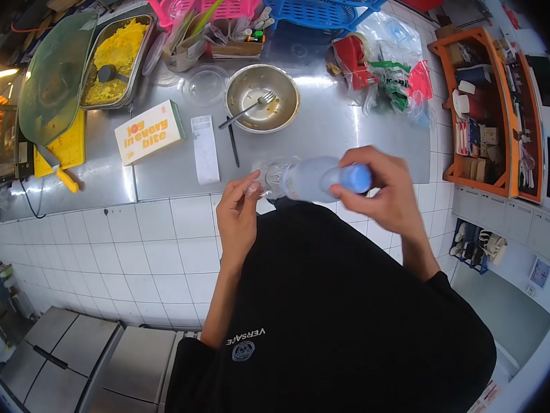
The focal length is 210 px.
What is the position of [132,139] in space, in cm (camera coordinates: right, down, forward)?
(-36.2, -17.6, 42.8)

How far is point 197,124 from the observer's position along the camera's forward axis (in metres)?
0.490

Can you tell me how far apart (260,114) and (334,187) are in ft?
1.240

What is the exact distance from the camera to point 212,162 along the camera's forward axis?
51.8 cm

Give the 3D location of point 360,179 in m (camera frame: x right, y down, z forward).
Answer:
(0.091, -0.029, 0.210)

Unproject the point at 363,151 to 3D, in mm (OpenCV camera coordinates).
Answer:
(93, -58, 202)

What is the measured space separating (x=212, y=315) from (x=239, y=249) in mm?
147

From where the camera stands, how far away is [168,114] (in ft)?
1.401

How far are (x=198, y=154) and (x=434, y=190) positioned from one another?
7.039 ft

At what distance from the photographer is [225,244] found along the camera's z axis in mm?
330

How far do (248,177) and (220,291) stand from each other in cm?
20.3

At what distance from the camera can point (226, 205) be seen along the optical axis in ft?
1.064

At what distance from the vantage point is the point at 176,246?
143.6 centimetres

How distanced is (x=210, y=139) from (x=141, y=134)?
0.185 m

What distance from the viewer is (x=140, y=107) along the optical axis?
482mm

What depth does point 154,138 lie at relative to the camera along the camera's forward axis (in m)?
0.439

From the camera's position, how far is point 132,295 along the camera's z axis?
1.449 meters
